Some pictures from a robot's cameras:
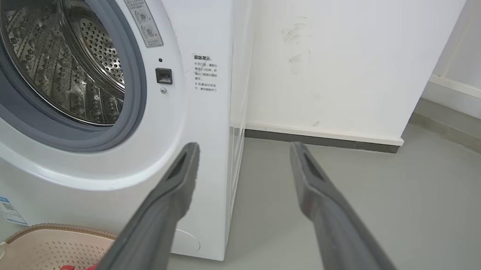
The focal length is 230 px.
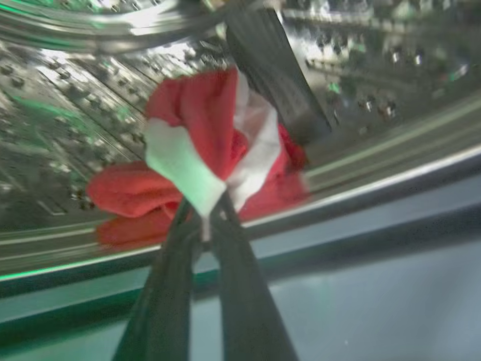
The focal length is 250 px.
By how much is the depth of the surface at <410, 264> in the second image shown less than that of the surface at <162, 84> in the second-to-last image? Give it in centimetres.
21.2 cm.
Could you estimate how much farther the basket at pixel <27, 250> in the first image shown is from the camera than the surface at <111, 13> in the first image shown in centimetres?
About 18.1 cm.
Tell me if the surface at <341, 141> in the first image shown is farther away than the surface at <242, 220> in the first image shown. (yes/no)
Yes.
